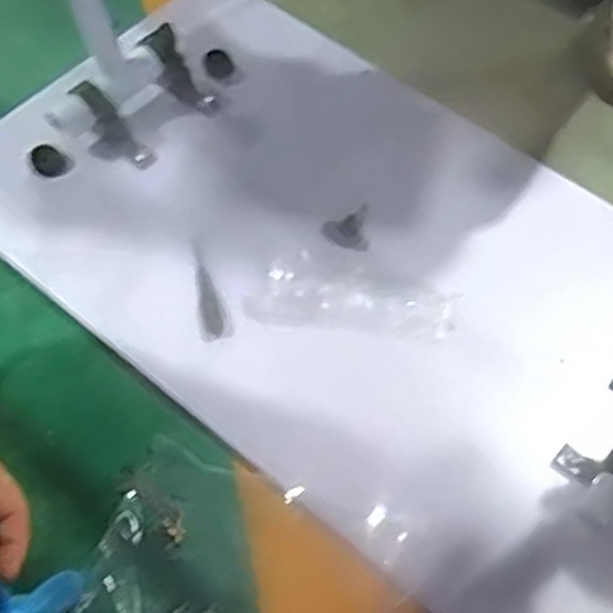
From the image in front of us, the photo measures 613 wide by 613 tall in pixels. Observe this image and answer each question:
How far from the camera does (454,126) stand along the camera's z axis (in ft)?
2.442

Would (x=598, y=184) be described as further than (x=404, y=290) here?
Yes

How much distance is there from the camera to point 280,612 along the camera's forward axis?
0.553 metres

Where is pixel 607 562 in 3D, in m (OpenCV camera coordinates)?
(0.218, 0.186, 0.521)

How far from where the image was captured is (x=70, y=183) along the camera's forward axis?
76.3 centimetres

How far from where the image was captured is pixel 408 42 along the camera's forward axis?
860 millimetres

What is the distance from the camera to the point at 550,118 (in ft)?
2.558

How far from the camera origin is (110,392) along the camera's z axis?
66.2 centimetres

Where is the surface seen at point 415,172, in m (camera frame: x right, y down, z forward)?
(0.105, -0.126, 0.723)

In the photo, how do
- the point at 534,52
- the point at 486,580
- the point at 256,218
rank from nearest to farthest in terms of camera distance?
the point at 486,580 → the point at 256,218 → the point at 534,52

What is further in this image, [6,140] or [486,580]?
[6,140]

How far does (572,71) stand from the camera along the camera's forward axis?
77.6 centimetres

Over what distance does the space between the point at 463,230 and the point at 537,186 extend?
0.278 ft

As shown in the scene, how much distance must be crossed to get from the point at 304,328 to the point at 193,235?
14.4cm

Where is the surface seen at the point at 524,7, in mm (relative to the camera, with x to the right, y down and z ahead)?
(235, -320, 813)

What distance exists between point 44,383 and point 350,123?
362 millimetres

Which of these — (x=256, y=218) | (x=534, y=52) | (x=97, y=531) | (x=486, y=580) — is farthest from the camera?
(x=534, y=52)

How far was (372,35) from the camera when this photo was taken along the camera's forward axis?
871 mm

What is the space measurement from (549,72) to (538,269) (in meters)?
0.260

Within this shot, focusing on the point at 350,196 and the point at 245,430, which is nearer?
the point at 245,430

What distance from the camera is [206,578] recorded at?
575 millimetres

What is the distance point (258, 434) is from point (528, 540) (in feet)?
0.732

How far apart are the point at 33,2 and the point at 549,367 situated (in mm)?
608
